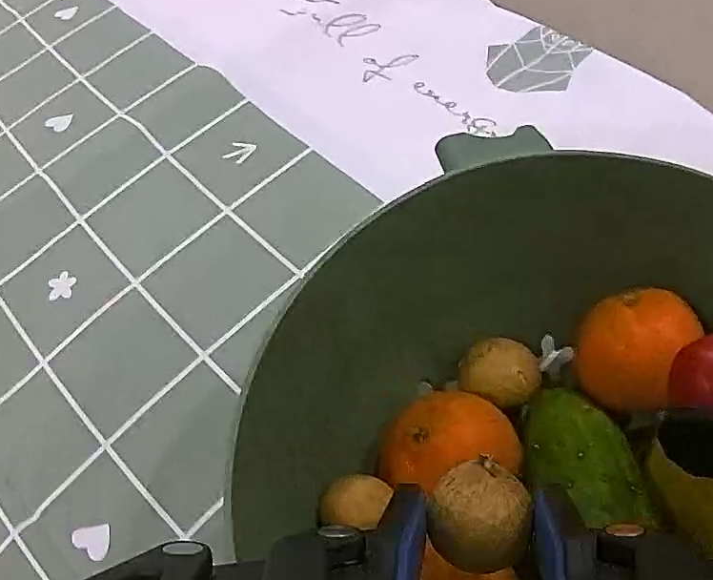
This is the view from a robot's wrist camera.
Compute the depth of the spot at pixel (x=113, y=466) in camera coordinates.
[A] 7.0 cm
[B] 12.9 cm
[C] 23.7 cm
[C]

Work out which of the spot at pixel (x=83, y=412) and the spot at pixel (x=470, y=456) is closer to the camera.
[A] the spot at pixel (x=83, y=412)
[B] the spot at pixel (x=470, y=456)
[B]

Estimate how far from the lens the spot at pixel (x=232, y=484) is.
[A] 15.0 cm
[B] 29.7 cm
[A]

